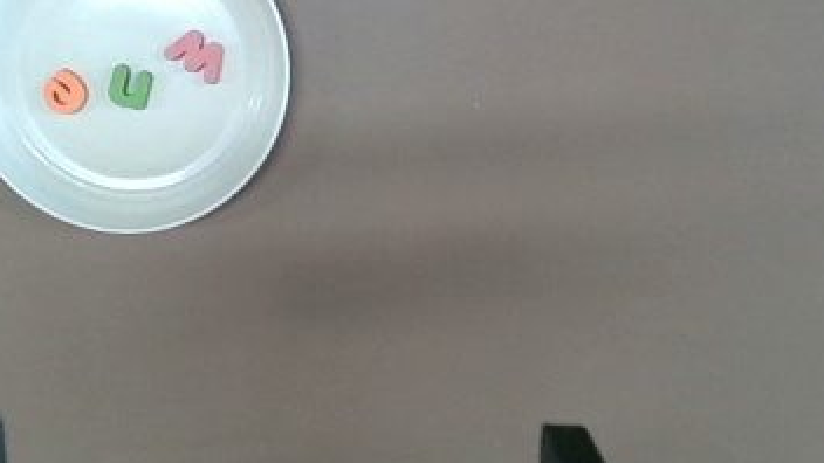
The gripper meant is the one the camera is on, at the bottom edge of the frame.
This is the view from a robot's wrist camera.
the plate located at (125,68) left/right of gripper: left
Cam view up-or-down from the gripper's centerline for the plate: up
